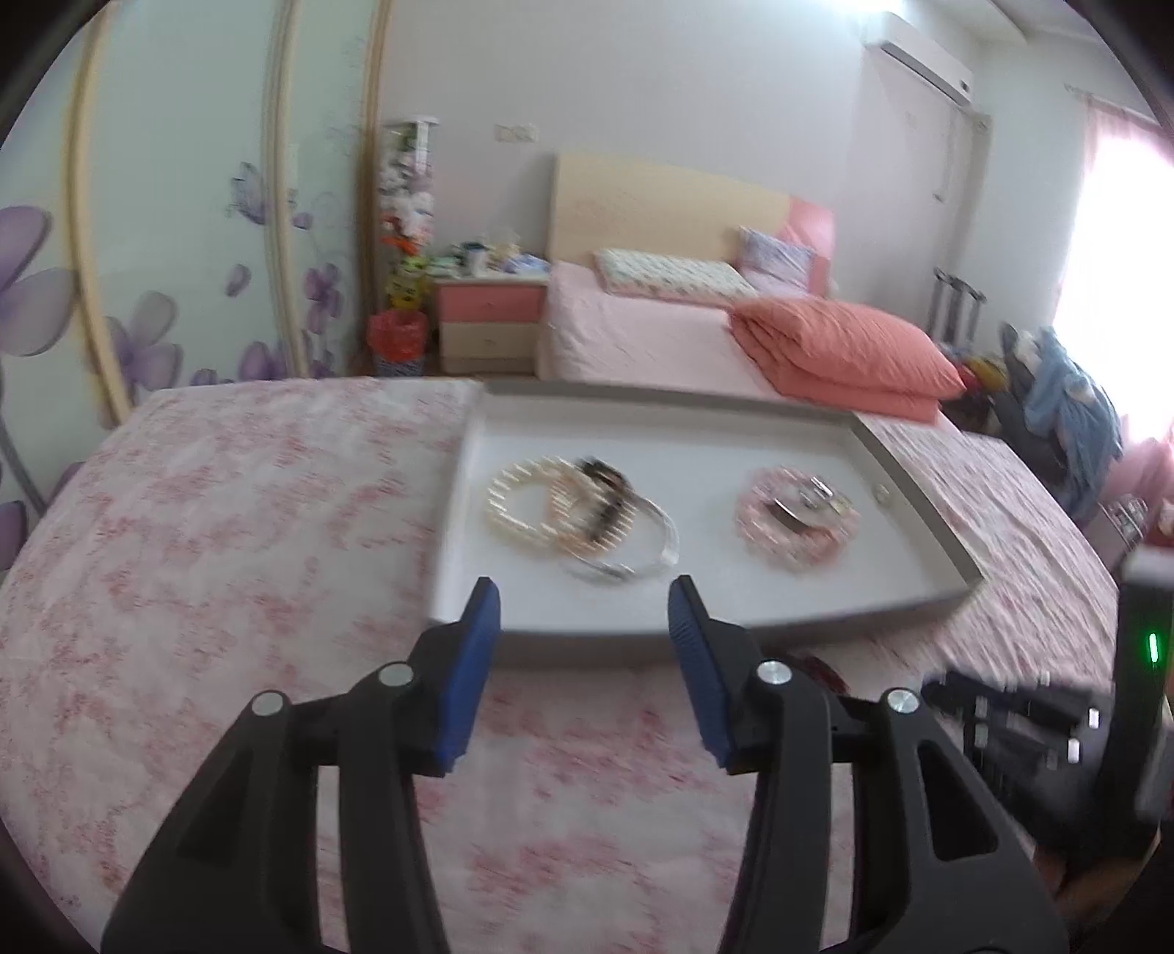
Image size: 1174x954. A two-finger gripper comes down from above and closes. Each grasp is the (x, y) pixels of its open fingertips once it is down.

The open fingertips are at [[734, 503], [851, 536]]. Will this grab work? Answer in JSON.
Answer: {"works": true}

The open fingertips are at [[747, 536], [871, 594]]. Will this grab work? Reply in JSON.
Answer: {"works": false, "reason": "slips"}

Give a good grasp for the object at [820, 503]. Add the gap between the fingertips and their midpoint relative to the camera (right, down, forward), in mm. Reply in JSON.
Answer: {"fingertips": [[740, 487], [851, 549]], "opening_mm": 90, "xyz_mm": [142, 26, 280]}

